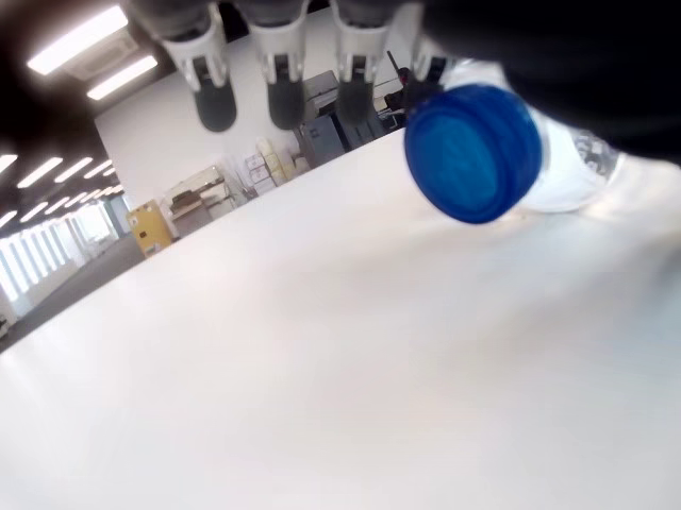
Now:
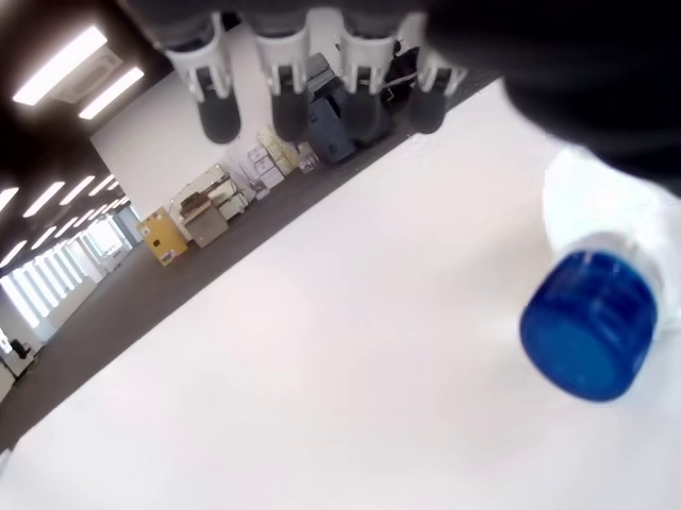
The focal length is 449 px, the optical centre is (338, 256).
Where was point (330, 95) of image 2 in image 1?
[334, 112]
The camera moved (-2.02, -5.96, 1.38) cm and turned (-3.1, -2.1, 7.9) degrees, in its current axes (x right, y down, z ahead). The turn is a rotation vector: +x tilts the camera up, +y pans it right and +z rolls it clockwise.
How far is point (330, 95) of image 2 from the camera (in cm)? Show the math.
In image 1: (334, 112)
Lens distortion: too large to triangulate
Depth by eye ≈ 461.1 cm
